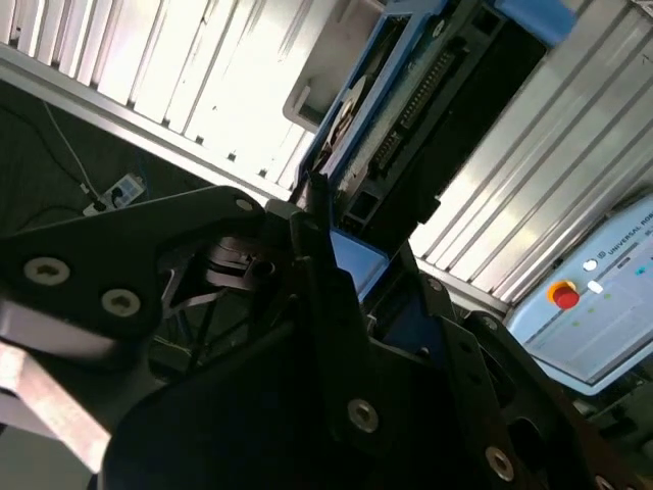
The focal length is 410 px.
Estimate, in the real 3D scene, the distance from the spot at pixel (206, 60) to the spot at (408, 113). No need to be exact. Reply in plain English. Straight line: 37 cm.
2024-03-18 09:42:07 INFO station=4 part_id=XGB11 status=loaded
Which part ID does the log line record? The part ID is XGB11.
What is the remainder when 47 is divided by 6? The remainder is 5, because 6 times 7 is 42.
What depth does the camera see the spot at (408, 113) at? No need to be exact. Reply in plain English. Its depth is about 11 cm.
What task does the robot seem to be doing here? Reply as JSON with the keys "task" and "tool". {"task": "handling or working on a blue and black device with exposed electronics", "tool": "black gripper"}
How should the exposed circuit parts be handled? Gently, by the edges, avoiding static.
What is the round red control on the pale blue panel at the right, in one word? Button
